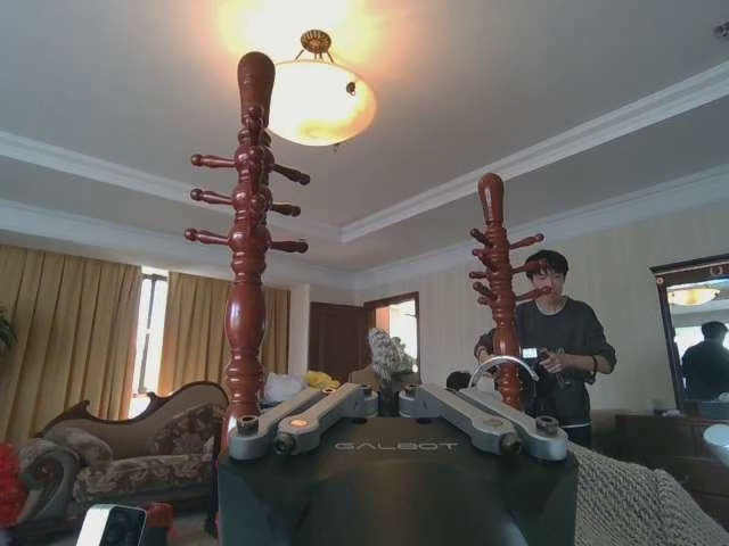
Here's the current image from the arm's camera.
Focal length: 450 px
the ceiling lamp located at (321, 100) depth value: 1.89 meters
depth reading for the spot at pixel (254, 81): 1.00 meters
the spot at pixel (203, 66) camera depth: 2.27 meters
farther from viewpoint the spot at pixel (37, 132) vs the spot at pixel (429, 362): the spot at pixel (429, 362)
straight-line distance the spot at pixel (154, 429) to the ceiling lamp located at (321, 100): 3.47 meters
